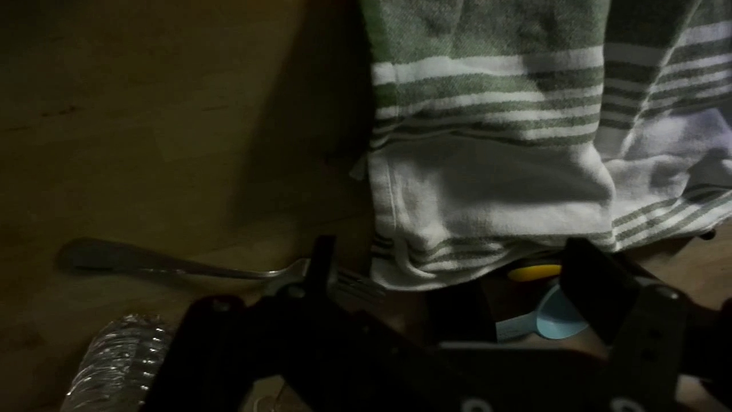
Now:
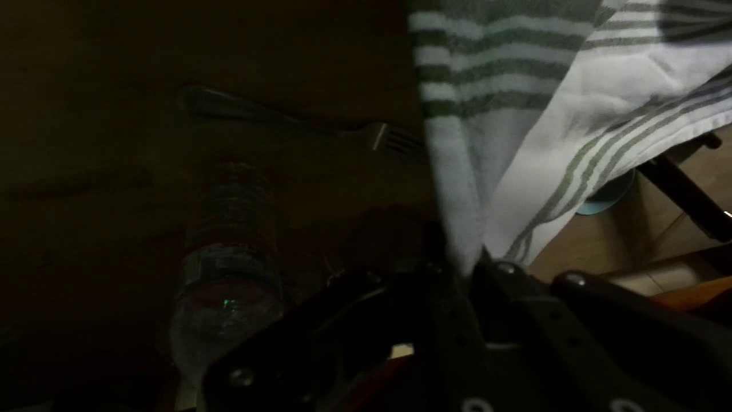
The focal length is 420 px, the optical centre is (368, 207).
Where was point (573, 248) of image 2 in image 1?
hidden
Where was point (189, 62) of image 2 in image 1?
[77, 213]
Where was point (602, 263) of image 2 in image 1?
hidden
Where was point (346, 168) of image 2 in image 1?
hidden
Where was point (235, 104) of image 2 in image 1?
[136, 251]
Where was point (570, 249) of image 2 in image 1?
hidden
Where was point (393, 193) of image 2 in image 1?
hidden
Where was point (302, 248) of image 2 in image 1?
hidden
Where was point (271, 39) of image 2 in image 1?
[170, 183]
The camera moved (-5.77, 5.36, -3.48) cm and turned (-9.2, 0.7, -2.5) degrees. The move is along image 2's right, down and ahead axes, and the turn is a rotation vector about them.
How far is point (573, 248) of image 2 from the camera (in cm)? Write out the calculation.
In image 1: hidden, so can't triangulate
Depth by eye ≈ 50.8 cm
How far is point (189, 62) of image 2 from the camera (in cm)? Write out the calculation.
In image 1: (77, 213)
Lens distortion: small
With the camera's turn undone = (77, 213) rotated by (9.2, -0.7, 2.5) degrees = (67, 132)
Shift in x = 67 - 189 = -122 px
Pixels from centre = 67 - 368 = -301 px
Depth = (focal length · move right - pixels from centre · move ahead) / shift = (420 · (-5.77) - (-301) · (-3.48)) / (-122) = (-2423.4 - 1047.48) / (-122) = -3470.88 / (-122) = 28.4 cm
